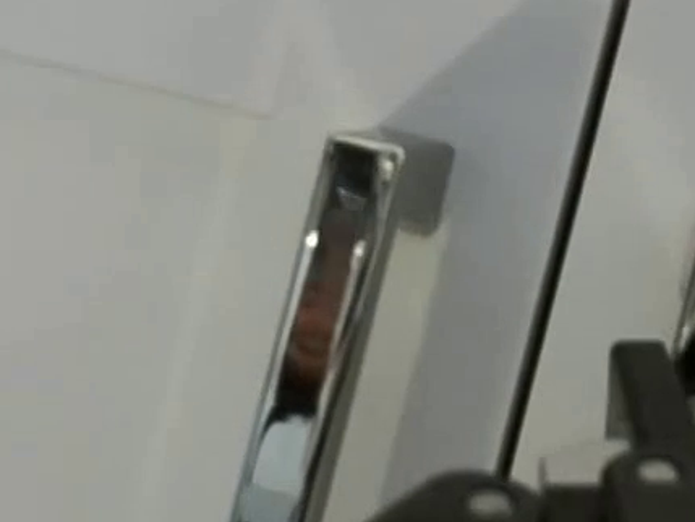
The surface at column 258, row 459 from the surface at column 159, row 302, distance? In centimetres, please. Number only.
5.6

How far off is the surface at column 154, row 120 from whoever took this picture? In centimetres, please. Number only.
23.8

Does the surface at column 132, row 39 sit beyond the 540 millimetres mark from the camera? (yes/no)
No.

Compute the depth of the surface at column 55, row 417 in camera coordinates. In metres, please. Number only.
0.238

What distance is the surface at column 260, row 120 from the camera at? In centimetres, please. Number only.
23.0

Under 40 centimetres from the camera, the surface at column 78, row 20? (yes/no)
Yes.

